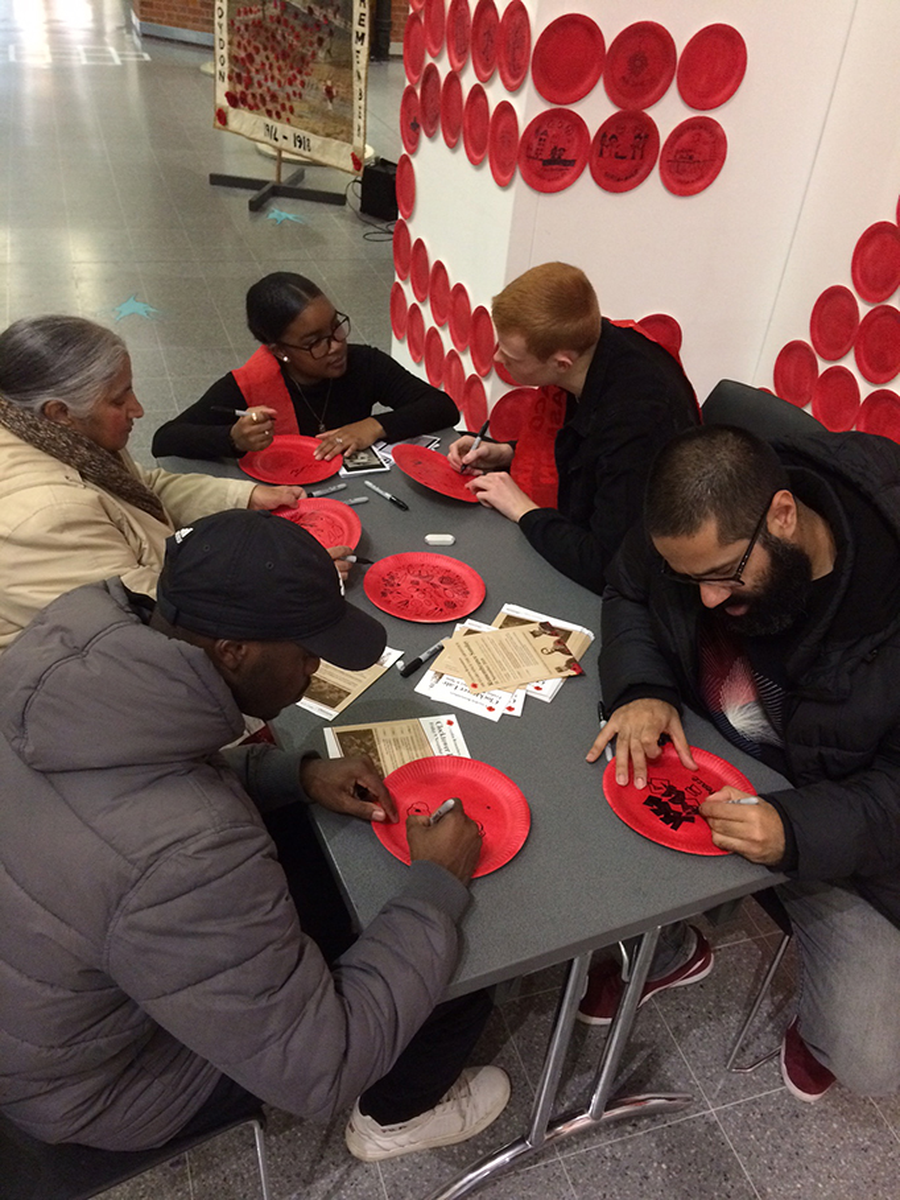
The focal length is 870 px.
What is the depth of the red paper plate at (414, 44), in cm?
351.0
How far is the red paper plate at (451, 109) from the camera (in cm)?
325.6
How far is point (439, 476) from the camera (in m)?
2.281
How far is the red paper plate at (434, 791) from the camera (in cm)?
142.1
